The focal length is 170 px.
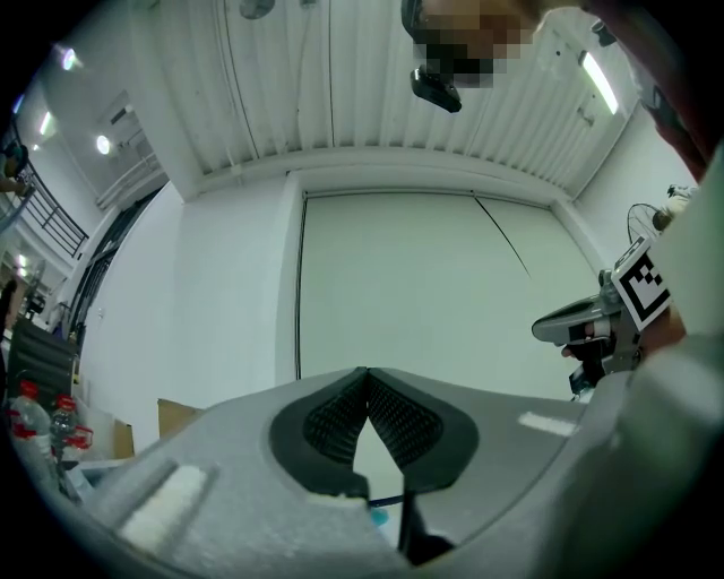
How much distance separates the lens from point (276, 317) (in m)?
0.67

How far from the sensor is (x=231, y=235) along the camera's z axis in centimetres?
91.8

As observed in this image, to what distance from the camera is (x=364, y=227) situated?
3.992ft

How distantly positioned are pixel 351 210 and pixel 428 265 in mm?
739

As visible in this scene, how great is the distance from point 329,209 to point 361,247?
0.48 meters

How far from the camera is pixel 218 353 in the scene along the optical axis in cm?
59.4

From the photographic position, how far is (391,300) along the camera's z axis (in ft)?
3.12

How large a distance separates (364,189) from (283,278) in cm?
113.0

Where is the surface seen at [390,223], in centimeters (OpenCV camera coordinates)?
(21.7, -49.2, 125.4)

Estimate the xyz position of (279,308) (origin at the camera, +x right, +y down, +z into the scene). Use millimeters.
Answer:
(-369, 94, 718)

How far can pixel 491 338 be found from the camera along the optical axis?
2.797 feet

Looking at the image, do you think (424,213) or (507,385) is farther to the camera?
(424,213)

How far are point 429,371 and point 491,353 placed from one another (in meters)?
0.41

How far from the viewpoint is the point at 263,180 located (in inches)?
48.85

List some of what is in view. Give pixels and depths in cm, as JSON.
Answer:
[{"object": "pale wall panel", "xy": [419, 283], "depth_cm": 101.0}]

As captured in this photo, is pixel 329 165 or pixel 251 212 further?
pixel 329 165

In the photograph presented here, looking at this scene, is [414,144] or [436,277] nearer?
[436,277]

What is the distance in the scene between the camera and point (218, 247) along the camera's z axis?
873 mm
